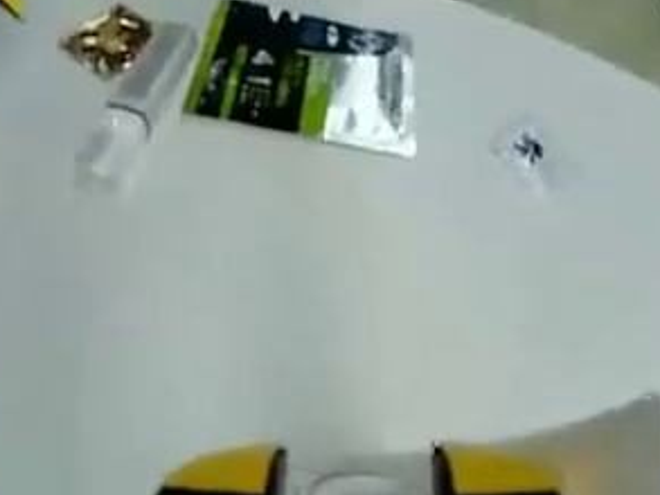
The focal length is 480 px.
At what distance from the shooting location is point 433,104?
0.339m

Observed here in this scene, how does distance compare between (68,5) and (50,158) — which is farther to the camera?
(68,5)

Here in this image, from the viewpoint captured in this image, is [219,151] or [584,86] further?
[584,86]

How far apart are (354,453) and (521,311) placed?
0.463ft

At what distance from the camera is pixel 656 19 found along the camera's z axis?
229.3 cm

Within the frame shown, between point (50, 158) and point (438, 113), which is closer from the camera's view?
point (50, 158)

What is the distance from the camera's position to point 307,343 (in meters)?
0.251

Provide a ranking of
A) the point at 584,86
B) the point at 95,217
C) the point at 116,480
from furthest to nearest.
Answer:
the point at 584,86 > the point at 95,217 > the point at 116,480

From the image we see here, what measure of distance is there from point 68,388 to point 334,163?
0.682ft

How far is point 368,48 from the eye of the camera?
1.118 feet

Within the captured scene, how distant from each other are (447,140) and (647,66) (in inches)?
96.82

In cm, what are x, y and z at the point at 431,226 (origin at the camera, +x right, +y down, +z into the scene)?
(6.4, -1.4, 29.6)

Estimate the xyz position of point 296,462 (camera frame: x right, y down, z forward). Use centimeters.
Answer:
(-1.8, 11.0, 22.5)

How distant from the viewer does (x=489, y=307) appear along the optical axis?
284 millimetres

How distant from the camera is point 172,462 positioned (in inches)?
8.32

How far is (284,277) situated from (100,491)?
156 mm

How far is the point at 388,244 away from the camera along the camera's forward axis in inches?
11.20

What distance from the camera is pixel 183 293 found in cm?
24.6

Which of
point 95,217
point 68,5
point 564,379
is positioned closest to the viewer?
point 95,217

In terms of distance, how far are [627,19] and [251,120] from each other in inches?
112.36

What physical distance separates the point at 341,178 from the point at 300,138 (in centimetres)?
3.8

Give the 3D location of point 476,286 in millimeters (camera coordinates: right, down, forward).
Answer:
(92, 25, 287)

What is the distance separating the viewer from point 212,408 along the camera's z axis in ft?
0.744
